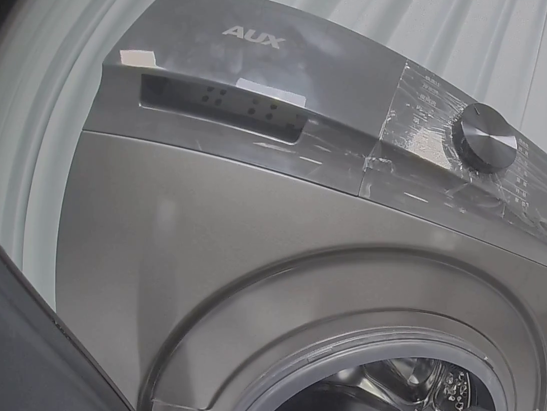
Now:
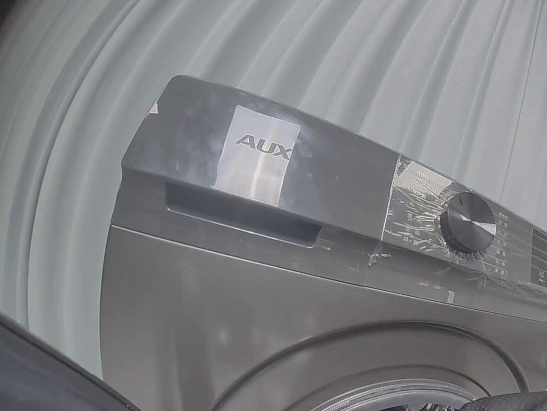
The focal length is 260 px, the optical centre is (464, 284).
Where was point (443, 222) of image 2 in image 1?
[456, 131]
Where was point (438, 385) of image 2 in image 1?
[443, 336]
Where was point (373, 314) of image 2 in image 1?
[365, 233]
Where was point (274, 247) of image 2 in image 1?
[248, 142]
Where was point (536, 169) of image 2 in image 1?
out of view
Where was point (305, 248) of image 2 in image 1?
[290, 146]
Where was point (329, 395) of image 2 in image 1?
[307, 338]
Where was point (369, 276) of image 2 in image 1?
[363, 184]
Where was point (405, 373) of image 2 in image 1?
[403, 318]
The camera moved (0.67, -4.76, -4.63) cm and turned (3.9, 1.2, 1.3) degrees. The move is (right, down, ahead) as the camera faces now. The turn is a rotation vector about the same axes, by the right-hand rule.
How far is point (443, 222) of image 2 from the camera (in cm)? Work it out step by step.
In image 1: (456, 131)
Lens distortion: too large to triangulate
Depth by eye: about 23.8 cm
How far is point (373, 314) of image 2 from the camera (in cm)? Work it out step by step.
In image 1: (365, 233)
Lens distortion: small
Without the rotation = (365, 233) rotated by (-3.9, -1.2, -1.3) degrees = (359, 253)
Disparity in y = 253 - 314 = -61 px
Pixels from centre = 253 - 284 = -31 px
Depth = (focal length * move down - pixels from centre * move ahead) / disparity = (260 * (-4.76) - (-31) * (-4.63)) / (-61) = (-1237.6 - 143.53) / (-61) = -1381.13 / (-61) = 22.6 cm
